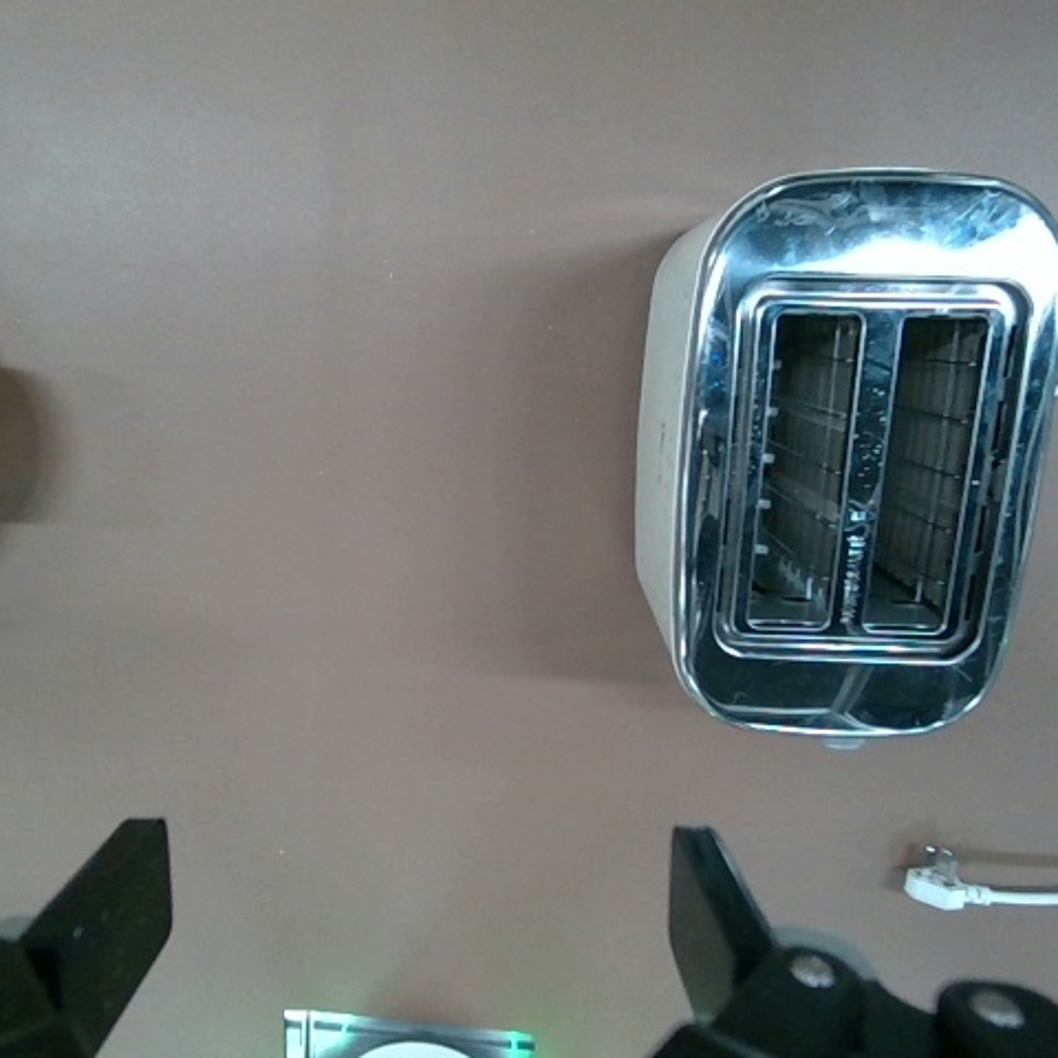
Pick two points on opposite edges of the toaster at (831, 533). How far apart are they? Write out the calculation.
Real size ≈ 24.4 cm
Edge pixels: (810, 732), (872, 171)
Size in pixels = √((872 - 810)² + (732 - 171)²) = 564 px
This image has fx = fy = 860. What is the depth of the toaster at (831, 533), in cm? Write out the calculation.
Depth = focal length × real size / size in pixels = 860 × 24.4 / 564 = 37.2 cm
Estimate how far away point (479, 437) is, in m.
0.56
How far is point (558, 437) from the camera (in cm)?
55.4
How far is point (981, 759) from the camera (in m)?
0.59
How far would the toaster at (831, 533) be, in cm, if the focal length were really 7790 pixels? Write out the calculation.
Depth = focal length × real size / size in pixels = 7790 × 24.4 / 564 = 337.0 cm
